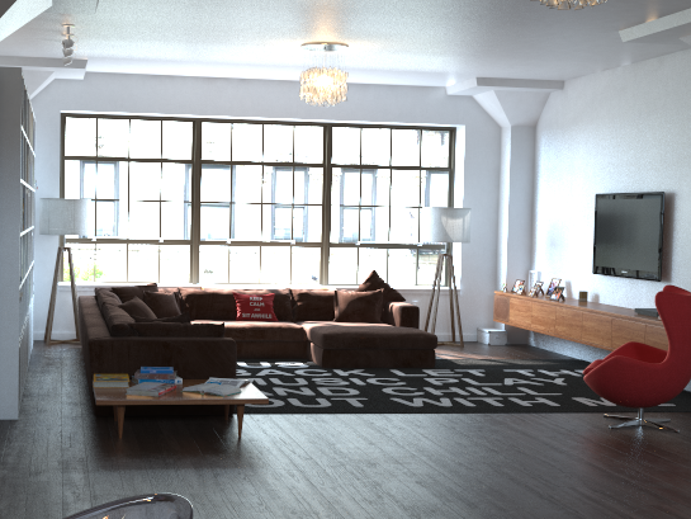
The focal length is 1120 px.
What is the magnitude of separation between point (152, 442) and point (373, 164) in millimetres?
7115

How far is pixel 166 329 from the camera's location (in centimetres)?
808

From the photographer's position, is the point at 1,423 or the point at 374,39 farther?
the point at 374,39

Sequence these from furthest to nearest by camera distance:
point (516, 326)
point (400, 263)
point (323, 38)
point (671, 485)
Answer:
point (400, 263), point (516, 326), point (323, 38), point (671, 485)

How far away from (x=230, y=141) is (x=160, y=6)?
477 centimetres

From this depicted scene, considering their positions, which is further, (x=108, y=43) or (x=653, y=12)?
(x=108, y=43)

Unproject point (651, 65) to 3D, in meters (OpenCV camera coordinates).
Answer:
(2.85, -1.82, 10.84)

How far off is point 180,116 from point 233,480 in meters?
7.37

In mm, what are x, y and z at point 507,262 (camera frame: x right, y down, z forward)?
(1882, 32, 13329)

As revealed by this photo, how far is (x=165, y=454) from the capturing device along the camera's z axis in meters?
6.66

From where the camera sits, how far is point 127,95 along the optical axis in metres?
12.4

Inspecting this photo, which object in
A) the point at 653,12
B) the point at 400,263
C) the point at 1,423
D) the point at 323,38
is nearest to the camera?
the point at 1,423

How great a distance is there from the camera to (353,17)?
28.7 feet

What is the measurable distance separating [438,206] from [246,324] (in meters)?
3.51

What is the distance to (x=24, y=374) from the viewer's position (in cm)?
905

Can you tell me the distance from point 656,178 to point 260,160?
4.64 metres

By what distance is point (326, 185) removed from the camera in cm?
1336

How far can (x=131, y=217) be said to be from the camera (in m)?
12.8

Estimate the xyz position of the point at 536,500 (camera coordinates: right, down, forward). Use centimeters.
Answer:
(99, 125, 593)

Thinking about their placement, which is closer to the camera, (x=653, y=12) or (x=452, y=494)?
(x=452, y=494)

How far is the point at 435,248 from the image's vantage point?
13769mm

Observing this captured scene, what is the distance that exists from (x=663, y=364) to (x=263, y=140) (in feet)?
21.3

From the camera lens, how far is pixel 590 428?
8078 millimetres
